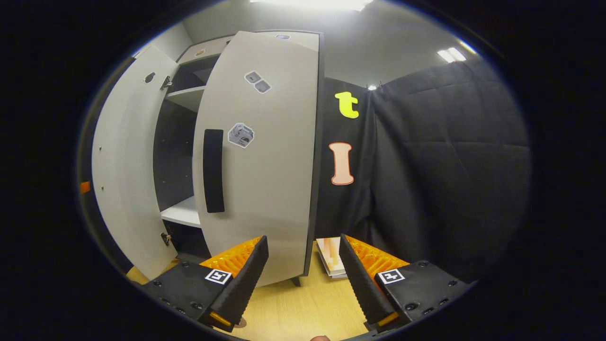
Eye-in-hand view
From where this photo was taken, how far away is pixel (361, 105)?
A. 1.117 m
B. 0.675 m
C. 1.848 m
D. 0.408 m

A

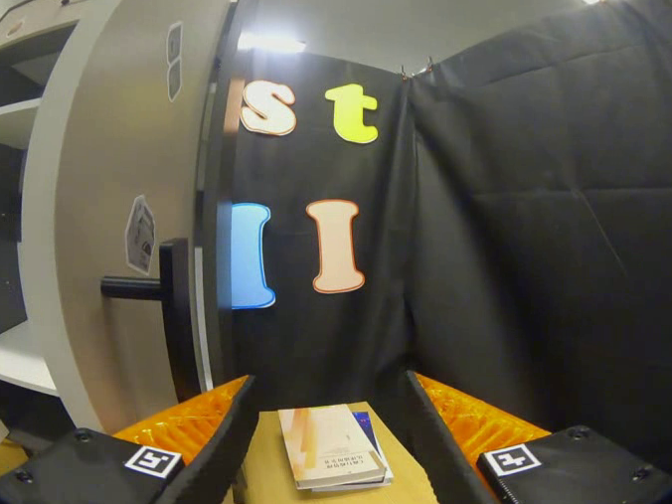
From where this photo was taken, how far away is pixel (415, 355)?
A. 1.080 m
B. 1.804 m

A

